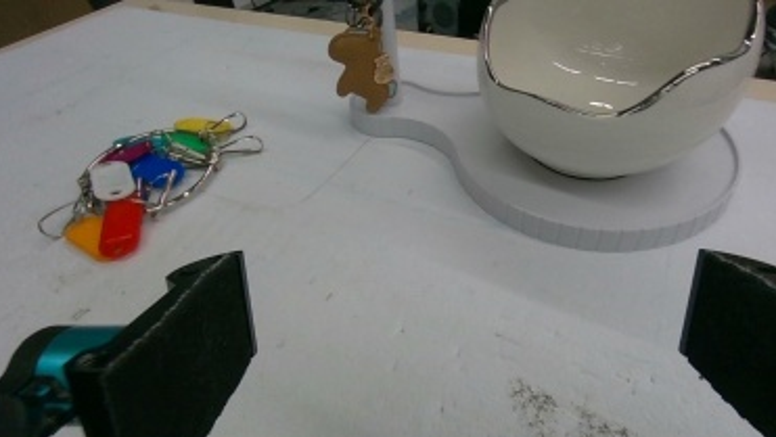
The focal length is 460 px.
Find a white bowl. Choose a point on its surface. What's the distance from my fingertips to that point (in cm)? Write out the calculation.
Where the fingertips would meet: at (454, 276), depth ≈ 11.2 cm
White bowl: at (613, 76), depth ≈ 27.6 cm
Ahead = object depth − fingertip depth = 27.6 − 11.2 = 16.4 cm
Right of the fingertips ≈ 11.1 cm
Down from the fingertips ≈ -11.3 cm
Straight-line distance = √(ahead² + right² + down²) = √(16.4² + 11.1² + (-11.3)²) = 22.8 cm
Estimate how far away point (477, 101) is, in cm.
32.2
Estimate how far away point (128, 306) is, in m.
0.231
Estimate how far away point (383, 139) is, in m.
0.322
